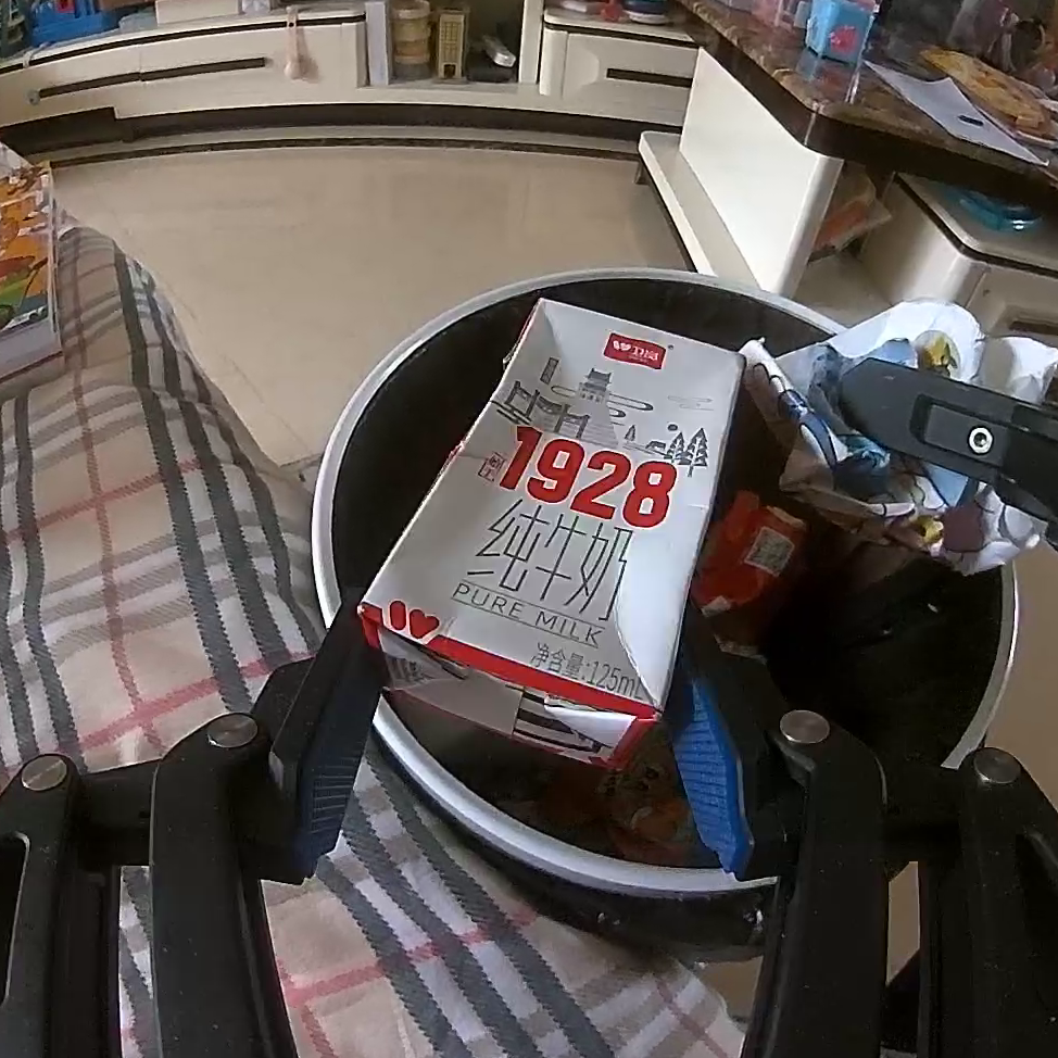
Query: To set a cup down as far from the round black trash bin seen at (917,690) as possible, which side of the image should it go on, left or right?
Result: Left.
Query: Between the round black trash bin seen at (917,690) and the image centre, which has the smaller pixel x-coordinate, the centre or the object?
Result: The centre.
